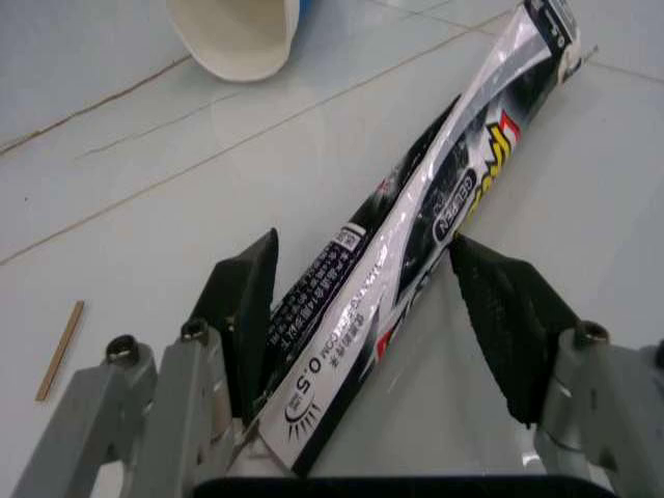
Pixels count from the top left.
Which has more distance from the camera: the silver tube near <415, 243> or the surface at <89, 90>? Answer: The surface at <89, 90>.
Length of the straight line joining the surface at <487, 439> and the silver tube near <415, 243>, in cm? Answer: 5.5 cm.
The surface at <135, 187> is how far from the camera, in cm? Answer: 20.4 cm.
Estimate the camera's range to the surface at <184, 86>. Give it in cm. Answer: 24.4 cm.
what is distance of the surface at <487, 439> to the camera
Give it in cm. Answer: 10.8 cm.
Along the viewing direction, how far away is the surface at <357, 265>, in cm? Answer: 12.5 cm.
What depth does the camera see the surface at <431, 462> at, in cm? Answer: 10.9 cm.
